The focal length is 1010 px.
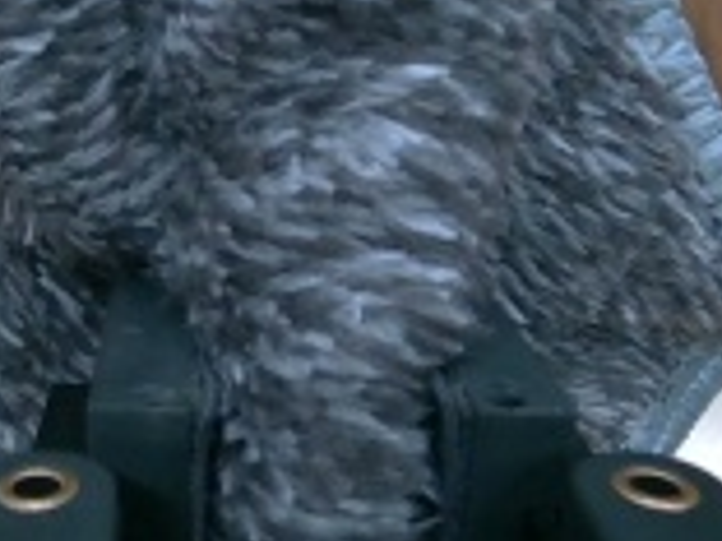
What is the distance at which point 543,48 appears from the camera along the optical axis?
87mm

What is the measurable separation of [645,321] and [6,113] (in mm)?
65

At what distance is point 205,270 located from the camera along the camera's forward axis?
0.083 meters

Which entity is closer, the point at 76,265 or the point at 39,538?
the point at 39,538

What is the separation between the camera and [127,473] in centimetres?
7.4

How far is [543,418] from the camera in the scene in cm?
7.9

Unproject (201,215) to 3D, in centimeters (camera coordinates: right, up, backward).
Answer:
(-1.3, 0.5, -8.3)

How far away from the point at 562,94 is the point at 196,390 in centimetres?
4.6

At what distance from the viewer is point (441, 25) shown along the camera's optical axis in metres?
0.082

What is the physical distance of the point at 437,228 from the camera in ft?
0.272

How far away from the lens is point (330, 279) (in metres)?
0.081

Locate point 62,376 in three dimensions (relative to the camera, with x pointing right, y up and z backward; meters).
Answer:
(-0.028, -0.010, -0.092)

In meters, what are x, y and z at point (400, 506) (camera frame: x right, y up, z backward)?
(0.003, -0.019, -0.082)

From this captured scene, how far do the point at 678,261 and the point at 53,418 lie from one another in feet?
0.198

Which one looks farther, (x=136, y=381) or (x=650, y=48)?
(x=650, y=48)

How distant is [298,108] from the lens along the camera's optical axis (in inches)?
3.21

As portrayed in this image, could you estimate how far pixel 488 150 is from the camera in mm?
85

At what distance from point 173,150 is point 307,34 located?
0.015 metres

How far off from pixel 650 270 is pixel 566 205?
0.034ft
